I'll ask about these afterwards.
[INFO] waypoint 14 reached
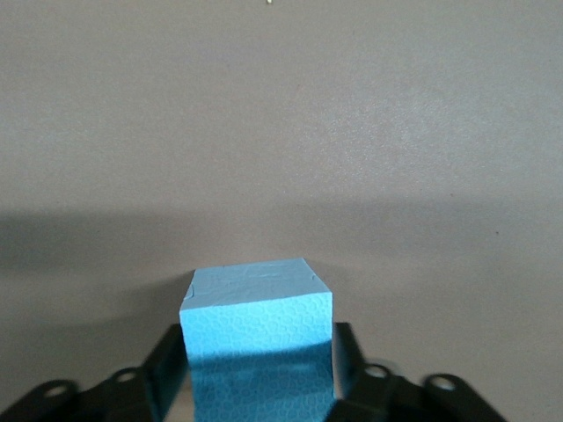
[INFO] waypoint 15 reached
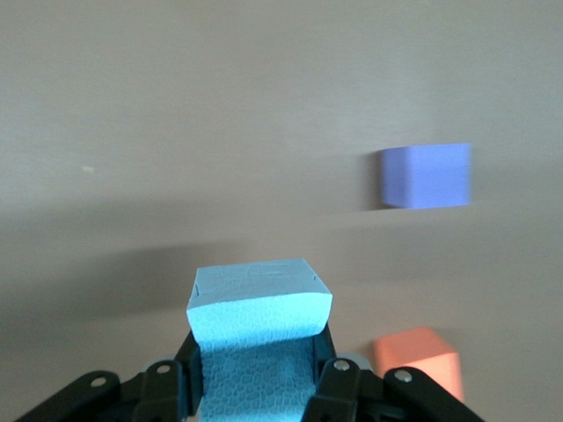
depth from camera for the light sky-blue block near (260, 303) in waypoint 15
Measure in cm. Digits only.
13.4
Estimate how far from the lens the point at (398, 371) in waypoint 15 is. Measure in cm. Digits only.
10.9
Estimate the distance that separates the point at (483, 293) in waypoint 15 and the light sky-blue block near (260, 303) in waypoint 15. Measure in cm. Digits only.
37.4
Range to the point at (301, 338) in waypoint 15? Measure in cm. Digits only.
14.0
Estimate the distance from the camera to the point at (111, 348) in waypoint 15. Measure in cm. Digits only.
36.4
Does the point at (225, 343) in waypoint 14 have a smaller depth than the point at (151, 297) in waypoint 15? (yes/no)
Yes
